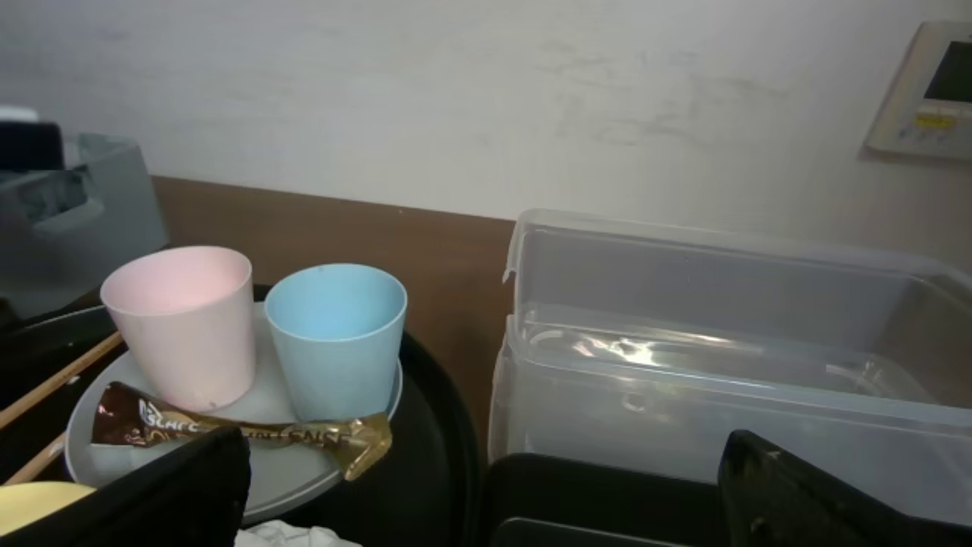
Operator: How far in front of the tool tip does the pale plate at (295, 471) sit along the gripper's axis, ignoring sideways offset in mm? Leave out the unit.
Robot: 132
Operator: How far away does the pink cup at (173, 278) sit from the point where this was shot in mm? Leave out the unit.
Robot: 304
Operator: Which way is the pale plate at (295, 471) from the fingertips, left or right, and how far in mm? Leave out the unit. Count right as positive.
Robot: -106
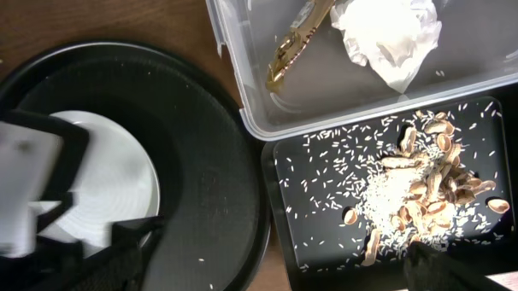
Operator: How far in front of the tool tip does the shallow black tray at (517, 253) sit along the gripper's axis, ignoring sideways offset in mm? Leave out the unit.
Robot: 160
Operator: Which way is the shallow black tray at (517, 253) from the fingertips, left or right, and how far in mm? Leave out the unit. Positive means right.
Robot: +270
